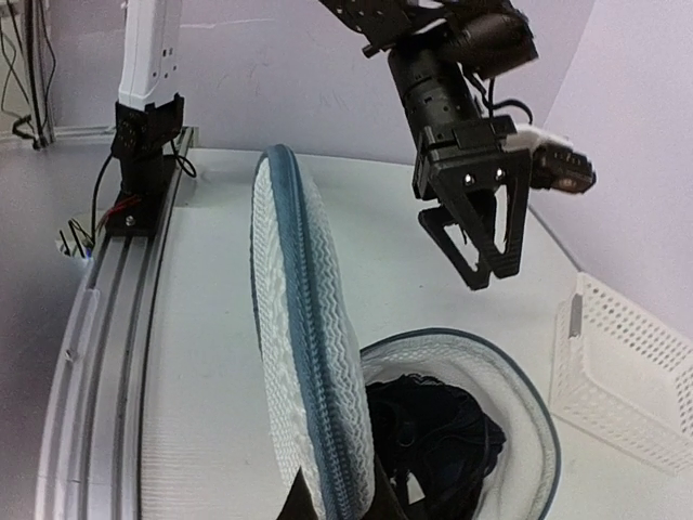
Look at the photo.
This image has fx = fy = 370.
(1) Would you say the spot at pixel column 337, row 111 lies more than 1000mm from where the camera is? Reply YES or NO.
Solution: NO.
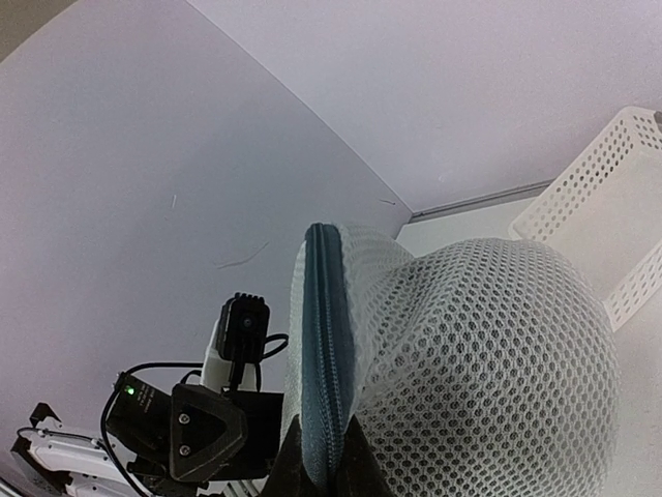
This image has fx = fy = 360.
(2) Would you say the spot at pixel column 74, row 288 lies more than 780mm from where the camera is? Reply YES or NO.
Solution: NO.
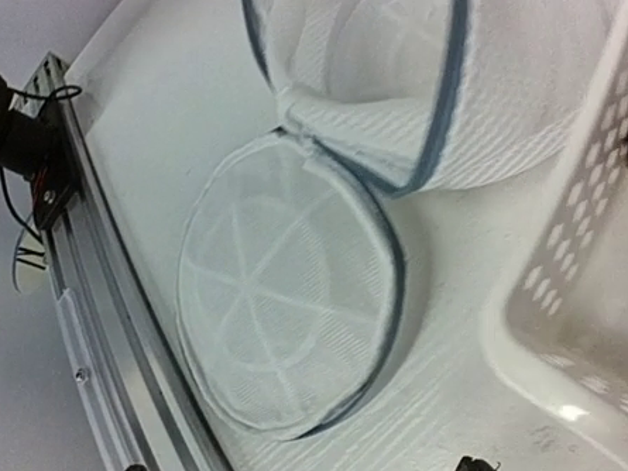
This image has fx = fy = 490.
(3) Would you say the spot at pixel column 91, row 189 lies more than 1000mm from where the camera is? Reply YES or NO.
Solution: NO.
